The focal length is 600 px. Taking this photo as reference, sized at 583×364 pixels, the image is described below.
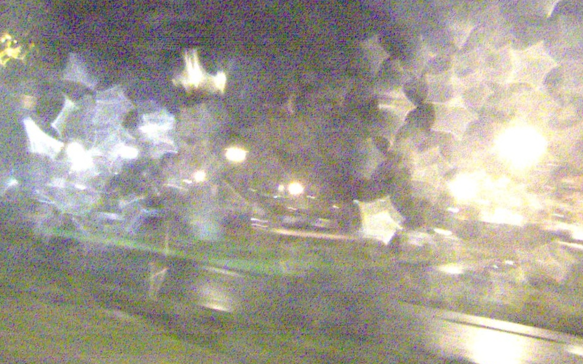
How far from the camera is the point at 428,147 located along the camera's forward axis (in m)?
73.1

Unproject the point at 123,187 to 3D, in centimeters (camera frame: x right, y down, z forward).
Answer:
(-726, 23, 2534)

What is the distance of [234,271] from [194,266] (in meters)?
0.82

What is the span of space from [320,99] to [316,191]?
4.04 metres

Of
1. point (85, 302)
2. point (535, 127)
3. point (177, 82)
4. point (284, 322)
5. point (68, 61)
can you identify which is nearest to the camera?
point (85, 302)

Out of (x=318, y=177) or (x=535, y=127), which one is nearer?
(x=318, y=177)

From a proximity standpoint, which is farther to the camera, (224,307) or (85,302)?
(224,307)

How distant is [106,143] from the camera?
81.1ft

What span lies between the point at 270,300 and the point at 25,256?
15.3 ft

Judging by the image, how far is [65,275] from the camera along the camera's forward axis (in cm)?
891

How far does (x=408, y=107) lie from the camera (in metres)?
25.5

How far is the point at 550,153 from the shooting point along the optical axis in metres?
81.0

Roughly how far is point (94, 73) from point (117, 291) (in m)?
16.0

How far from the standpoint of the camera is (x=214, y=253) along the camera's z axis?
13945 millimetres

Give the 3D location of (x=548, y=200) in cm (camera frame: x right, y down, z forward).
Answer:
(2823, 206, 6974)

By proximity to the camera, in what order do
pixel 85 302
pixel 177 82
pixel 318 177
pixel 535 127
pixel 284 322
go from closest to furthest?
1. pixel 85 302
2. pixel 284 322
3. pixel 177 82
4. pixel 318 177
5. pixel 535 127

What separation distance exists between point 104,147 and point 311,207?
30.5ft

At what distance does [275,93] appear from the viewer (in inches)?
509

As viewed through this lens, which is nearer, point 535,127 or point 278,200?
point 278,200

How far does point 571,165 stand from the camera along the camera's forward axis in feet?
263

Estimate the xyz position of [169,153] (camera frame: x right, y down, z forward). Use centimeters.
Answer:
(-541, -122, 2619)

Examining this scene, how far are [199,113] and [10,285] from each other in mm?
10099

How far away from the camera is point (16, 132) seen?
696cm
